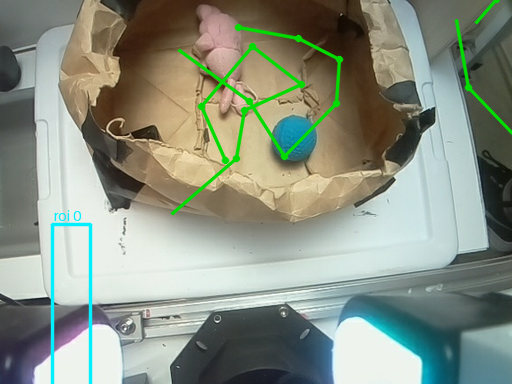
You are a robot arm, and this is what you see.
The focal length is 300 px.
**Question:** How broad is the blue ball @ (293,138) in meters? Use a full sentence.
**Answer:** For the blue ball @ (293,138), the width is 0.040 m.

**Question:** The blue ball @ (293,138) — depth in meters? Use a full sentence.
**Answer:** In this image, the depth of the blue ball @ (293,138) is roughly 0.263 m.

